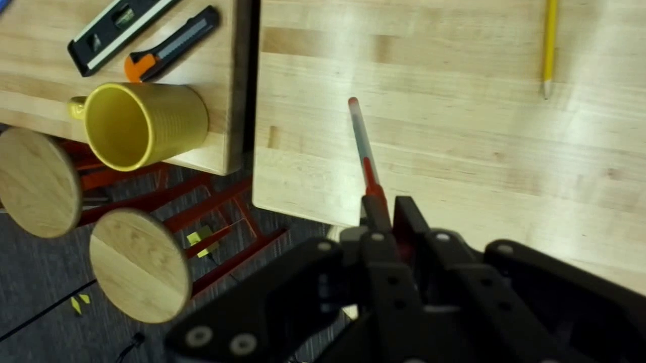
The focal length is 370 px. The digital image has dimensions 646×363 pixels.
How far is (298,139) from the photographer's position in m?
0.42

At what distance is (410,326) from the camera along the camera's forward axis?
0.08 metres

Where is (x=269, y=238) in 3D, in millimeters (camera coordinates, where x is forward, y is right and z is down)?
(1503, -220, 232)

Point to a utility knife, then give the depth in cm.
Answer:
(173, 42), 41.9 cm

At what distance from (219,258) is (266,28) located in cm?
149.8

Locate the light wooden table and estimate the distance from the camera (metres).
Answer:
(454,136), 0.364 metres

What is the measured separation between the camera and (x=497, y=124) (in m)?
0.35

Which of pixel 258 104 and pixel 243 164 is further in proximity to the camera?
pixel 243 164

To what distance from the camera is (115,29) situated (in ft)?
1.42

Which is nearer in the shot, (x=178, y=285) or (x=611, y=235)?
(x=611, y=235)

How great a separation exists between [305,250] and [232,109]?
1.162 ft

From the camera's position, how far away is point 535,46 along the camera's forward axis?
32.3 cm

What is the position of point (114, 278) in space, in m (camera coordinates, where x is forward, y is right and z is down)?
(1.034, -0.582, 0.269)

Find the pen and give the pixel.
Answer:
(359,131)

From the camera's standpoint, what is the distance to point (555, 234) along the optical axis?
35.5cm

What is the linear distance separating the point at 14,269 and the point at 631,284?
2.92 metres

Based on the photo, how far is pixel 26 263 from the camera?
219.9 cm

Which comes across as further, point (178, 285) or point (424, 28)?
point (178, 285)

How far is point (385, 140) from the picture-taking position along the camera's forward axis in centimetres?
38.9

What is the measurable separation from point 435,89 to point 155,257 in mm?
860

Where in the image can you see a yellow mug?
(146,124)
